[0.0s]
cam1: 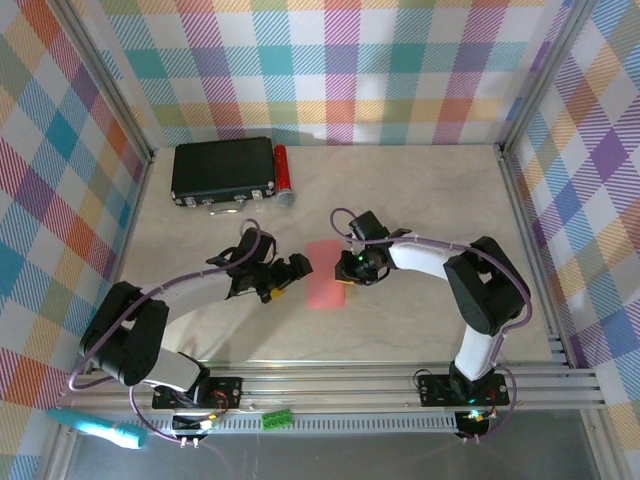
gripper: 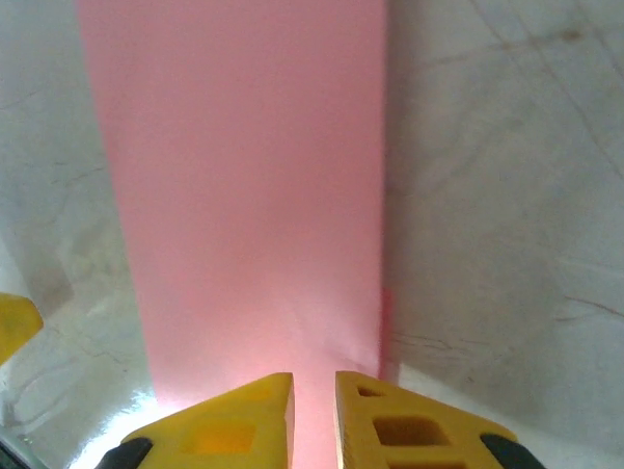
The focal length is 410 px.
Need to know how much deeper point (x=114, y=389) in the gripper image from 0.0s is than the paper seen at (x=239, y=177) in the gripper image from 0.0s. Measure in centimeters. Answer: Around 8.5 centimeters
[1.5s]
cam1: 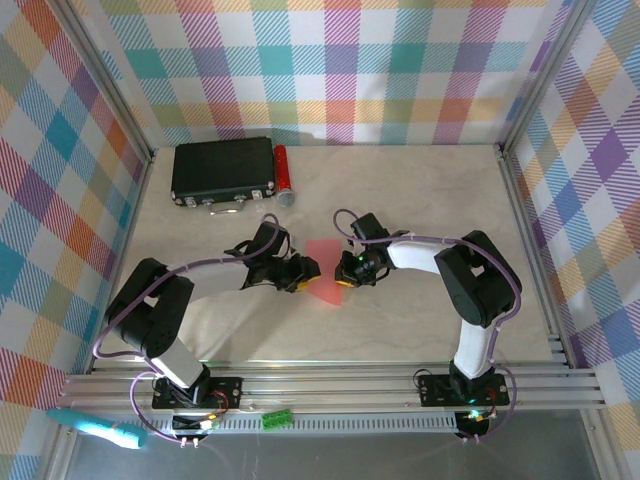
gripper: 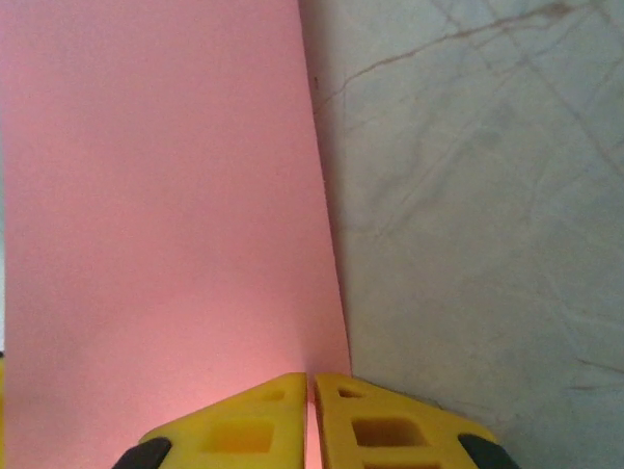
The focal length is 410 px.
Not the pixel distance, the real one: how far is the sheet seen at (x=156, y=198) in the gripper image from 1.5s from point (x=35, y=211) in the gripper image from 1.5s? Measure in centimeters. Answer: Around 5.2 centimeters
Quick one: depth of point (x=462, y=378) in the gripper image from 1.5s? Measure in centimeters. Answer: Around 6.8 centimeters
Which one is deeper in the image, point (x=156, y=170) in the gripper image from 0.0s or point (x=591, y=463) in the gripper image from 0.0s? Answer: Point (x=156, y=170) in the gripper image from 0.0s
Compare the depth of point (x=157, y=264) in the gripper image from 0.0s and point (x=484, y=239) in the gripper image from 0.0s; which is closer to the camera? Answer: Point (x=484, y=239) in the gripper image from 0.0s
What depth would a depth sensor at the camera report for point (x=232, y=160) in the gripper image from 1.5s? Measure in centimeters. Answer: Around 7.4 centimeters
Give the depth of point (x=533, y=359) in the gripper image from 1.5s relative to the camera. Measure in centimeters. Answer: Around 6.0 centimeters
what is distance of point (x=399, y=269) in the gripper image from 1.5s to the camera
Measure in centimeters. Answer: Around 6.7 centimeters
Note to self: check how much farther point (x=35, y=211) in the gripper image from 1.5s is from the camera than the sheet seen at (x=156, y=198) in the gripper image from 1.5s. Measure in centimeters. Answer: Around 2.6 centimeters
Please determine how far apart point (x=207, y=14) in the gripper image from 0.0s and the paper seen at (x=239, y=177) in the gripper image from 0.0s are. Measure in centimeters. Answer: Around 3.9 centimeters
